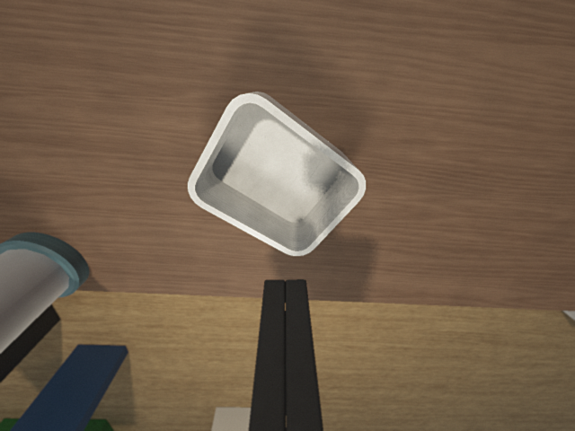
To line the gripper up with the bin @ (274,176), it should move 1.1 cm left and 0.6 cm up.
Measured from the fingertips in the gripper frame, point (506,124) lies 21.1 cm right, 5.5 cm up and 15.3 cm forward.
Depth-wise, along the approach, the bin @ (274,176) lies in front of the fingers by 14.9 cm.
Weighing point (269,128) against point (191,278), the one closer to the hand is point (269,128).
